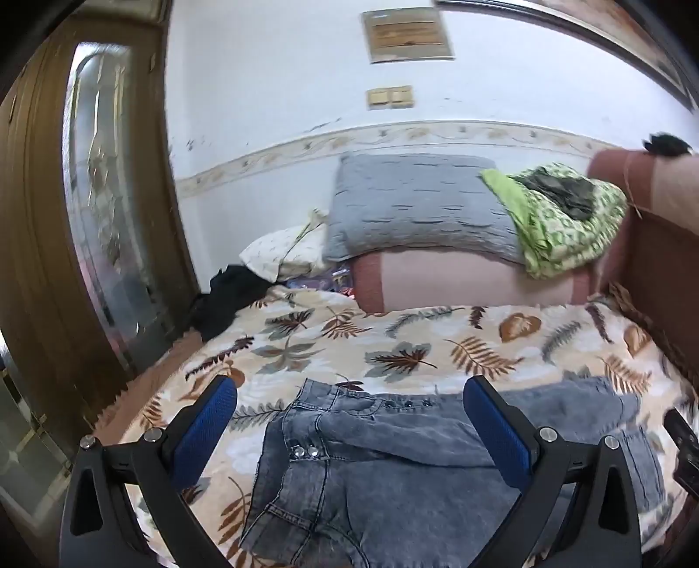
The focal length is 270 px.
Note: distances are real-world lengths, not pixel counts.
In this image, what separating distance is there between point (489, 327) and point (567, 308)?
0.305 meters

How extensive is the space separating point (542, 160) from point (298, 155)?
3.253 feet

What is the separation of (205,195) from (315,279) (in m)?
0.798

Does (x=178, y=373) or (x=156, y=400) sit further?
(x=178, y=373)

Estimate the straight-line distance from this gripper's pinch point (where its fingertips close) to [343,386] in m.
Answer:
0.389

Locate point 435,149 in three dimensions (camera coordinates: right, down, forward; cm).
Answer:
(32.3, -55.9, 84.2)

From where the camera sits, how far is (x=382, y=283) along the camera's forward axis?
786 mm

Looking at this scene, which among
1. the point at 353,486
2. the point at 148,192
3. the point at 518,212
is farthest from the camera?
the point at 148,192

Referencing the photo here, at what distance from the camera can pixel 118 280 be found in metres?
0.788

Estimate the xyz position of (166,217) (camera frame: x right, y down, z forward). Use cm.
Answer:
(-86.3, -39.3, 101.7)

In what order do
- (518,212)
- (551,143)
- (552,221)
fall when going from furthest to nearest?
(551,143)
(518,212)
(552,221)

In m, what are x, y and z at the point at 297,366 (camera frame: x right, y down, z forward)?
(-0.110, 0.144, 0.566)

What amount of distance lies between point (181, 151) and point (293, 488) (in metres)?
1.448

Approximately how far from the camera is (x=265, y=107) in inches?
35.15

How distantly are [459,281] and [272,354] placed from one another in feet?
1.782

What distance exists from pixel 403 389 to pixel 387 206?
511 mm

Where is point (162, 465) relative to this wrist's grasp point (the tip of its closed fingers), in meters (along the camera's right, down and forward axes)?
(-0.052, 0.012, -0.079)

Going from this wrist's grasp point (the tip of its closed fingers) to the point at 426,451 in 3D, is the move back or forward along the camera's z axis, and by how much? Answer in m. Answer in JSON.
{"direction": "forward", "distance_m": 0.189}

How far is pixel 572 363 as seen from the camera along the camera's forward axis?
0.412 metres

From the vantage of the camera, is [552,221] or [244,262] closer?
[552,221]

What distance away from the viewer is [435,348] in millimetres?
574

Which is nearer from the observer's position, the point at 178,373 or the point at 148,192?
the point at 178,373

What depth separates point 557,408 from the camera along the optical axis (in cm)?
31.0

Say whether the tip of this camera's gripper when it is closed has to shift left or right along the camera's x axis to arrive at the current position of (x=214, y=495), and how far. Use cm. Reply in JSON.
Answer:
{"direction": "left", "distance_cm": 19.3}

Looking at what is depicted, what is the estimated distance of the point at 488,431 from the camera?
8.3 centimetres

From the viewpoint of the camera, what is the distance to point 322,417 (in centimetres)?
36.0

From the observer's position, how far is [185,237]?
112.5 centimetres
